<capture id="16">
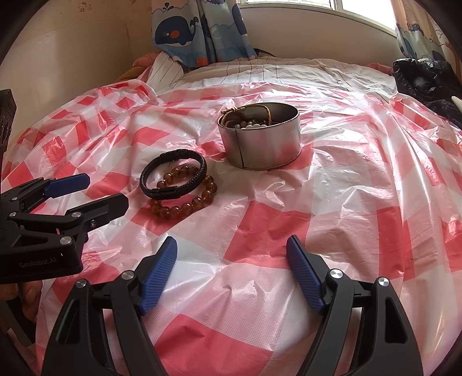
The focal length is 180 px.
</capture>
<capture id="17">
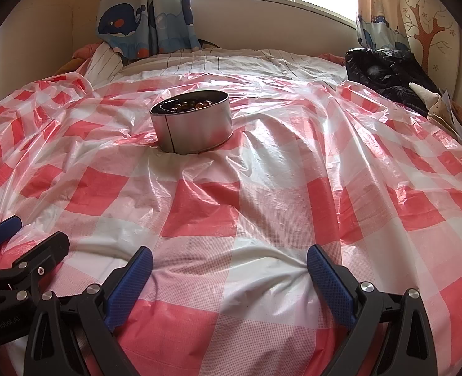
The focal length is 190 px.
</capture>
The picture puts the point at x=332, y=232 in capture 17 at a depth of 11.0 centimetres.
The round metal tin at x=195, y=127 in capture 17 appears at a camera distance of 19.0 centimetres.
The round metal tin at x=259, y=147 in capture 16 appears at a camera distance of 17.5 centimetres.
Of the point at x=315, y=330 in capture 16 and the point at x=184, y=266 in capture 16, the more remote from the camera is the point at x=184, y=266 in capture 16.
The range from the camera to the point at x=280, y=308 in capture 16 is 8.4 centimetres.
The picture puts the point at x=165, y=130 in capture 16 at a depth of 26.9 centimetres.
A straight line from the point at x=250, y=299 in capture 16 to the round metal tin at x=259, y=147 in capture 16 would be 13.9 centimetres long.
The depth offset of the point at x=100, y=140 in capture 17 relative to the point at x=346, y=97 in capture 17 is -20.3 centimetres.
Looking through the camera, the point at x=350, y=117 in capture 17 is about 25.3 centimetres away.
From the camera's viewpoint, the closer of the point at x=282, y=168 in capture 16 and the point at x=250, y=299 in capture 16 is the point at x=250, y=299 in capture 16.
